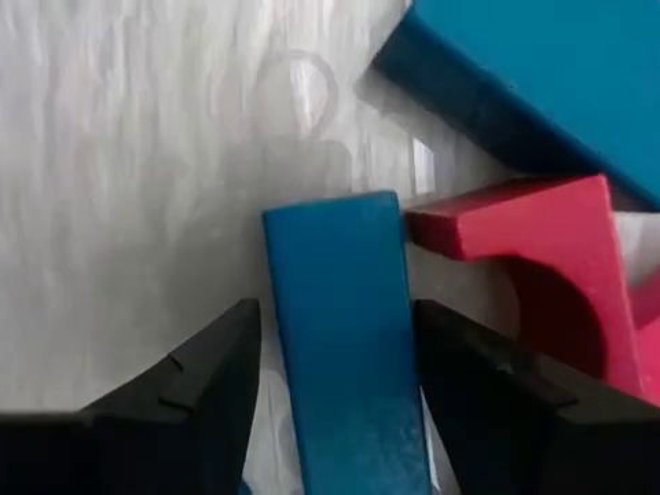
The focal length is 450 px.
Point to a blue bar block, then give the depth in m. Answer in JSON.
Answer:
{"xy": [343, 330], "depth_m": 0.092}

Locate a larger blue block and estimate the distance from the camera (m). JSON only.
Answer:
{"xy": [552, 84], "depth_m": 0.082}

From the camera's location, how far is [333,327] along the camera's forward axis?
9.2cm

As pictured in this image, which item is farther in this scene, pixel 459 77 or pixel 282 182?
pixel 282 182

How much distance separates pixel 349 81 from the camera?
10.6cm

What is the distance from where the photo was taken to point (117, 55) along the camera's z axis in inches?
3.88

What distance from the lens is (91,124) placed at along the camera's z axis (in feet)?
0.326

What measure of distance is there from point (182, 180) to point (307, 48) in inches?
1.68

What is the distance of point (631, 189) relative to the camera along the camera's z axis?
86 mm

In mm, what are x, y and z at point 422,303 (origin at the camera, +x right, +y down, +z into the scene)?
(22, 13, 107)

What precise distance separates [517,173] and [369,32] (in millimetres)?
49

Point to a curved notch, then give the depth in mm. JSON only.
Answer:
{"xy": [545, 263], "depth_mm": 84}

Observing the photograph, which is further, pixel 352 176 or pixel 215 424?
pixel 352 176

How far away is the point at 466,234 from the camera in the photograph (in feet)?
0.266

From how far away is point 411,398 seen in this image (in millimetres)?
95

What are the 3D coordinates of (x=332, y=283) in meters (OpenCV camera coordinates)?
(0.000, 0.007, 0.092)

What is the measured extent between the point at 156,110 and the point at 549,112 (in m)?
0.082

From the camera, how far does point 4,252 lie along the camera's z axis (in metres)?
0.100
